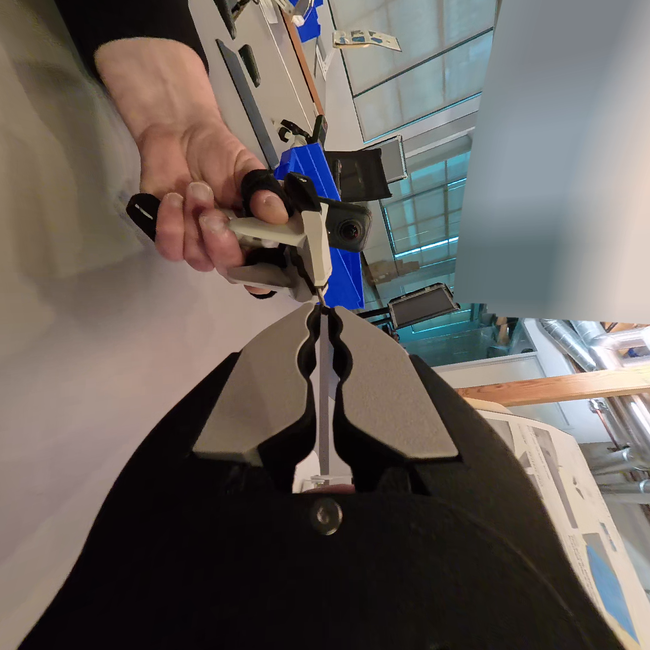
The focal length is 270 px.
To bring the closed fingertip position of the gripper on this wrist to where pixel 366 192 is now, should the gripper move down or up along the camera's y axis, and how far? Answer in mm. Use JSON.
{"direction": "up", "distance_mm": 611}

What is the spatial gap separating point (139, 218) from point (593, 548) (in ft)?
2.03

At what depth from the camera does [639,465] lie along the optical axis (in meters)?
2.34

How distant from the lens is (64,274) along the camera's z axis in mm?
176

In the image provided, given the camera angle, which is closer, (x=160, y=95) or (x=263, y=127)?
(x=160, y=95)

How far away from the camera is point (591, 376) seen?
2.27 m

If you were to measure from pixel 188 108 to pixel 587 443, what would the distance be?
4.45m

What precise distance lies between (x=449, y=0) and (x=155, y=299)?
18.197 ft

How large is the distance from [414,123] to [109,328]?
18.870 feet

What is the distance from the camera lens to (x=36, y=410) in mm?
150

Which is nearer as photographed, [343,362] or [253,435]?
[253,435]

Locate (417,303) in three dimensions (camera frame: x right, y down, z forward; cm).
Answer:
(48.9, -11.6, 144.6)

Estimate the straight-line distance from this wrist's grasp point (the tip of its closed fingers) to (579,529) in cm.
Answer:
47.7

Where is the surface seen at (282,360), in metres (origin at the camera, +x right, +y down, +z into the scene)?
(-0.014, 0.012, 0.092)

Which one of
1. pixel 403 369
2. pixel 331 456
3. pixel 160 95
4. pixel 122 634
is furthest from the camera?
pixel 331 456

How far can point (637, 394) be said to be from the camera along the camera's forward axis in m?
2.26

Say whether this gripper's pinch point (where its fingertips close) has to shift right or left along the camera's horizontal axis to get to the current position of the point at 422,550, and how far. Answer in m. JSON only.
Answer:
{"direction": "right", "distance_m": 0.016}

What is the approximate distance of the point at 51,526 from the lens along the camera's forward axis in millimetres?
146

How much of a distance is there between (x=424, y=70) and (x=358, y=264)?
514.1 centimetres

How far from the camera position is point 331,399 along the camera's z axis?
594mm

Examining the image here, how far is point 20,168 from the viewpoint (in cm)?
16.6

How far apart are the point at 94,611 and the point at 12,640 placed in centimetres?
17.4

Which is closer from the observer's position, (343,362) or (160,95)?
(343,362)

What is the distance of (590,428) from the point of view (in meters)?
3.11

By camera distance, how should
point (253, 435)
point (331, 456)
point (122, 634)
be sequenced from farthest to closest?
point (331, 456) → point (253, 435) → point (122, 634)

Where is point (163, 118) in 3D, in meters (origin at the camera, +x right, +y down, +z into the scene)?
(-0.121, -0.154, 0.204)

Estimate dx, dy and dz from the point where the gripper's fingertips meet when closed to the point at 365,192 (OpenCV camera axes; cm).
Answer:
(19.0, -61.0, 112.6)
